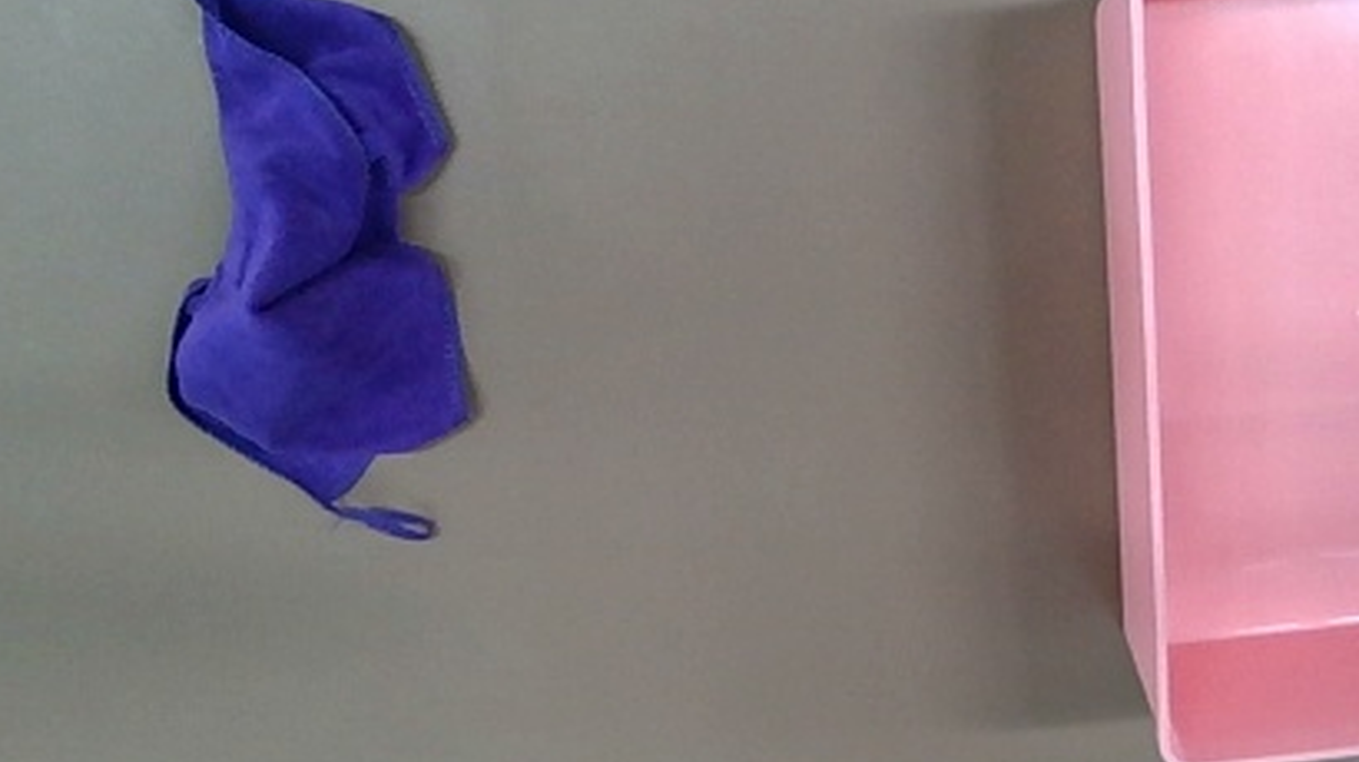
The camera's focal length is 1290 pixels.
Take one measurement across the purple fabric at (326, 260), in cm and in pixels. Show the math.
Actual size ≈ 21.3 cm
Endpoints: (311, 494), (344, 5)
Size in the image = √((344 − 311)² + (494 − 5)²) = 490 px
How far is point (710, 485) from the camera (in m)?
0.590
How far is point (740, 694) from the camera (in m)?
0.619
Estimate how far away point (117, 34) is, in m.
0.532
